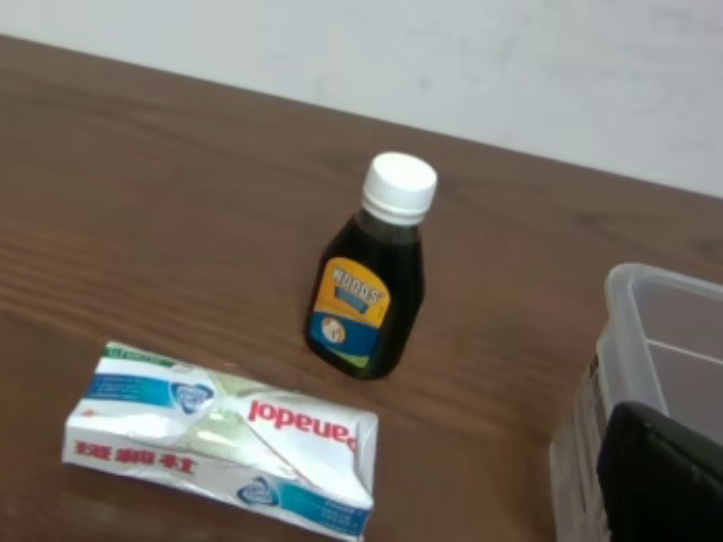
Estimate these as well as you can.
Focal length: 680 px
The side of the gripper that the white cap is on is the right.
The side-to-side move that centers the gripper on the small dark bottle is five centimetres right.
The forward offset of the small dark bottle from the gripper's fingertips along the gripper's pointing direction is nineteen centimetres.
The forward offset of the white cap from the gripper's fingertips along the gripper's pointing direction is nineteen centimetres.
